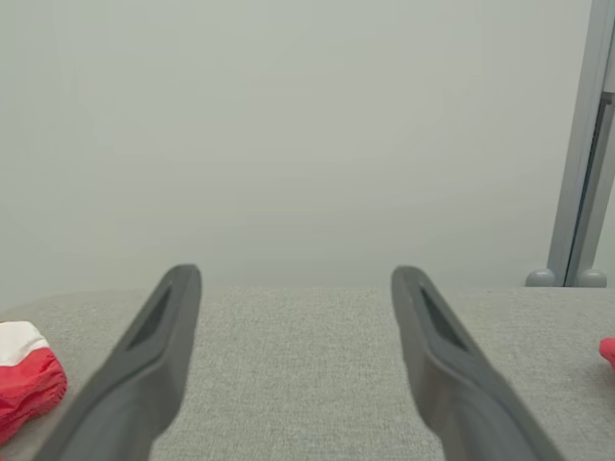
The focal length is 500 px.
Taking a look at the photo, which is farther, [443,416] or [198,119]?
[198,119]

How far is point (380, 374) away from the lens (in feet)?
1.05

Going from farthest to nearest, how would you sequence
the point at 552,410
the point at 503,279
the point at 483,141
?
the point at 503,279, the point at 483,141, the point at 552,410

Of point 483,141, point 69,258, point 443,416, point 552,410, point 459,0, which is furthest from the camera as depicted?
point 69,258

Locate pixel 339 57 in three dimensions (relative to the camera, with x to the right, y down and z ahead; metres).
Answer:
(0.042, -0.217, 0.639)

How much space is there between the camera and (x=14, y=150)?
0.73m

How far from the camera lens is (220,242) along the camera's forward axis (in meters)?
0.76

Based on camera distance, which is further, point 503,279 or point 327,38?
point 503,279

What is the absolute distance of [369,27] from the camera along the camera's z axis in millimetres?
622

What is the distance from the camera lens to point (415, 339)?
0.09 metres

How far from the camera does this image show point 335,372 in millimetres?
326

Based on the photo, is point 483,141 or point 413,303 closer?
point 413,303

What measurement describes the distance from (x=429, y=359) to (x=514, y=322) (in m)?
0.33

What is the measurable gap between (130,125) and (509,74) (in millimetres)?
503

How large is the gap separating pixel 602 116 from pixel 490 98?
5.95 inches

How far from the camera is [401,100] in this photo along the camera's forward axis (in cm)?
65.1

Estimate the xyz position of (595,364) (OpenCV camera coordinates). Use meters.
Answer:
(0.186, 0.086, 0.318)

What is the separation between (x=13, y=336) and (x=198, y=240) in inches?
17.55

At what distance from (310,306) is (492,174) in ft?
1.24

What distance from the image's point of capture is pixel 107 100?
691mm

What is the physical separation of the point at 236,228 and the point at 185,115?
175 millimetres

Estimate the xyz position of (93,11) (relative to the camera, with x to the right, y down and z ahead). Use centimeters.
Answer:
(-27.2, -28.0, 64.8)

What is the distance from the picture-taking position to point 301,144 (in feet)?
2.25
